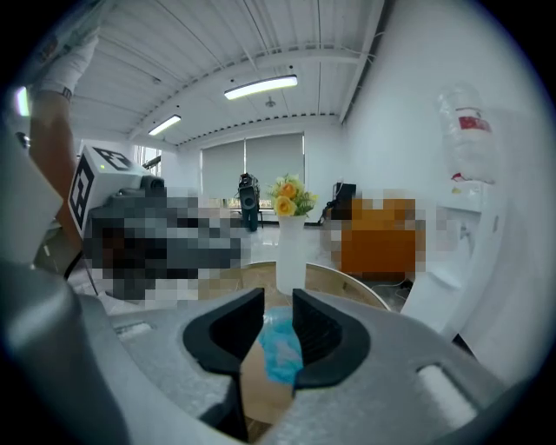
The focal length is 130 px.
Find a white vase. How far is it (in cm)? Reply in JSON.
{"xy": [290, 264], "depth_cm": 36.2}
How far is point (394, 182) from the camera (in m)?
1.154
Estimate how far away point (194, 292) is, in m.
0.359
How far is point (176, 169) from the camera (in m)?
4.175
